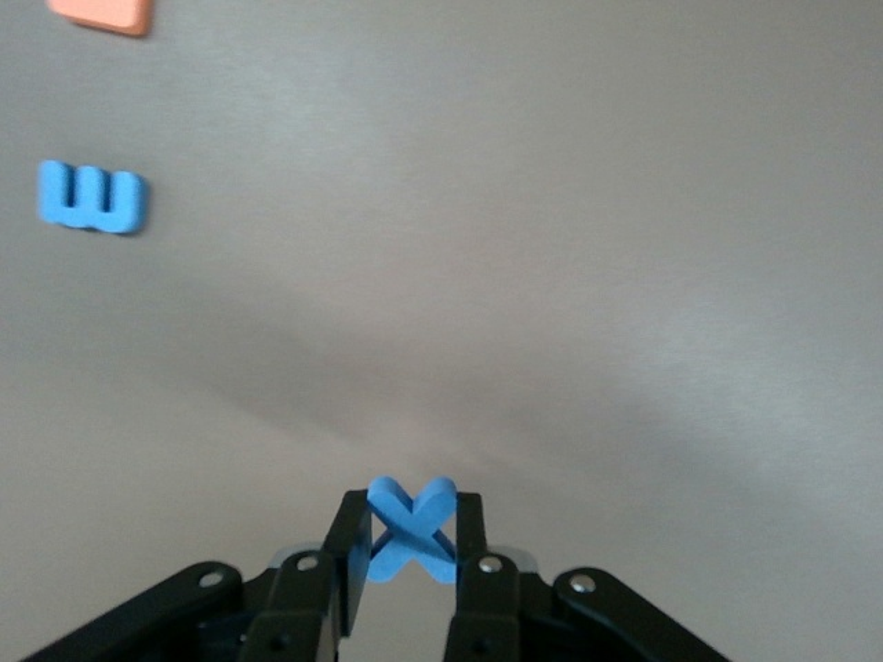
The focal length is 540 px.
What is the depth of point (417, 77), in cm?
20.8
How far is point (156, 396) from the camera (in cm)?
22.7
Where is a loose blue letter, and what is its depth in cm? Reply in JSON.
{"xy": [90, 197], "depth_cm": 20.5}
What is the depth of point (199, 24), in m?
0.203
